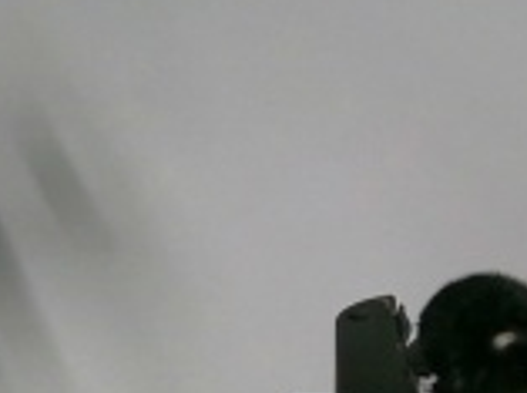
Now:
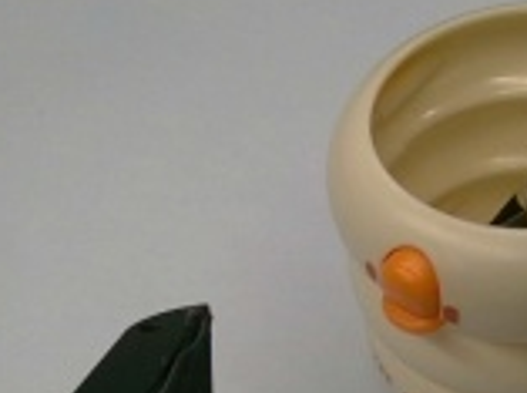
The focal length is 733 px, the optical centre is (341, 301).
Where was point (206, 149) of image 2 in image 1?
[415, 180]
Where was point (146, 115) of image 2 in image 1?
[366, 128]
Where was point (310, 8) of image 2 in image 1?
out of view
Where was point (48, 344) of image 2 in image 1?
[250, 338]
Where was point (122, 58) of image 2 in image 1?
[353, 57]
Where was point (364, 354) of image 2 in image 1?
out of view
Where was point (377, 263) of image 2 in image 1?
out of view
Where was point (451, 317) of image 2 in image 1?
out of view
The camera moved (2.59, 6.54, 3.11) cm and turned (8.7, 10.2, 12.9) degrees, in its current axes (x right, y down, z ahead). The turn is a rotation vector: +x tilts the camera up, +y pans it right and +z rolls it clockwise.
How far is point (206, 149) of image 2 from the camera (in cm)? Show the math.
In image 1: (415, 180)
Lens distortion: small
Corrected for the turn = (415, 180) rotated by (-8.7, -10.2, -12.9) degrees = (269, 293)
Parallax in y = 293 - 149 = 144 px
Pixels from centre = 293 - 301 = -8 px
Depth = (focal length * move down - pixels from centre * move ahead) / parallax = (733 * 6.54 - (-8) * 3.11) / 144 = (4793.82 - (-24.88)) / 144 = 4818.7 / 144 = 33.5 cm
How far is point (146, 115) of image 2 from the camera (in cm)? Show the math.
In image 1: (366, 128)
Lens distortion: small
Corrected for the turn = (366, 128) rotated by (-8.7, -10.2, -12.9) degrees = (210, 254)
Parallax in y = 254 - 115 = 139 px
Pixels from centre = 254 - 301 = -47 px
Depth = (focal length * move down - pixels from centre * move ahead) / parallax = (733 * 6.54 - (-47) * 3.11) / 139 = (4793.82 - (-146.17)) / 139 = 4939.99 / 139 = 35.5 cm
